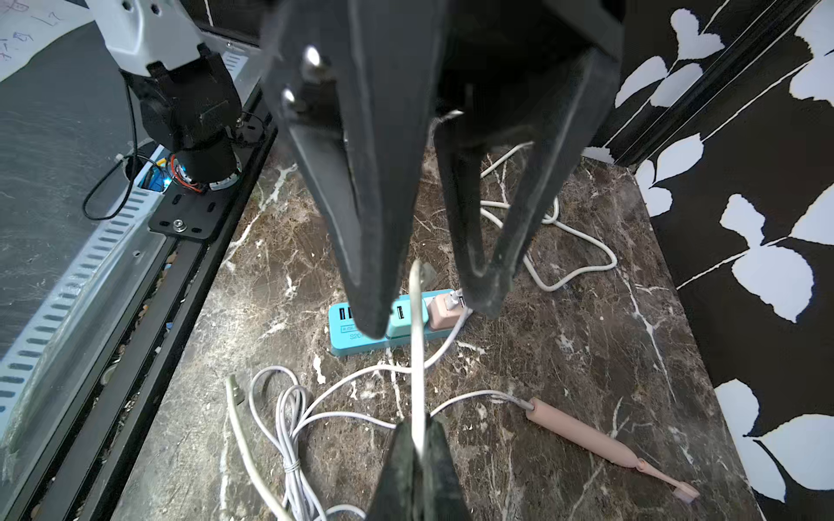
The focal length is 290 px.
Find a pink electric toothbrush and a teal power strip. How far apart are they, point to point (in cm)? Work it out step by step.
Pink electric toothbrush: at (545, 415), depth ≈ 33.9 cm
Teal power strip: at (349, 341), depth ≈ 31.3 cm
Gap in the image plane ≈ 23.9 cm
Depth gap = 33.9 − 31.3 = 2.6 cm
Distance = √(gap in the image plane² + depth gap²) = √(23.9² + 2.6²) = 24.0 cm
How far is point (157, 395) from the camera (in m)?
0.284
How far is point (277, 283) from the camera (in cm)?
35.2
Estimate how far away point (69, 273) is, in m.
0.304
